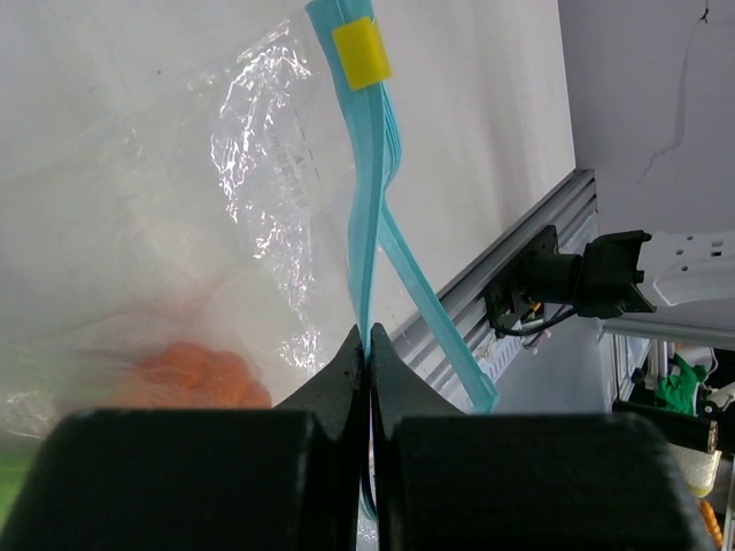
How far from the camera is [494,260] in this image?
1.690 feet

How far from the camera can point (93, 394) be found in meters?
0.22

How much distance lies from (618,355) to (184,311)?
96.1 cm

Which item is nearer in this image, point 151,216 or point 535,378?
point 151,216

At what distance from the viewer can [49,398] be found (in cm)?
20.7

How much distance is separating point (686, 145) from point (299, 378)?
0.67 metres

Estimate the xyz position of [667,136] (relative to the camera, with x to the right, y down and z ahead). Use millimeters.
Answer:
(441, -213, 662)

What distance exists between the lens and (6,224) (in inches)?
7.55

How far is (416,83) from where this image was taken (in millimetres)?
392

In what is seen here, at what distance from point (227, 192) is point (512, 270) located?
371 mm

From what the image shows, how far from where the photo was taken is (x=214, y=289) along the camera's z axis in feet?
0.87

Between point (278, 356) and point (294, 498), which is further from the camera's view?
point (278, 356)

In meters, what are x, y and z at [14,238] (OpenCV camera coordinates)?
(-0.156, -0.018, 0.194)

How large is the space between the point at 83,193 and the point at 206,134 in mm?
74

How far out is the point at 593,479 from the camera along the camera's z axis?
0.103 feet

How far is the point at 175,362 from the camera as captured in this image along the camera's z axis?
24.9 cm

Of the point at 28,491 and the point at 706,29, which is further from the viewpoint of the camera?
the point at 706,29
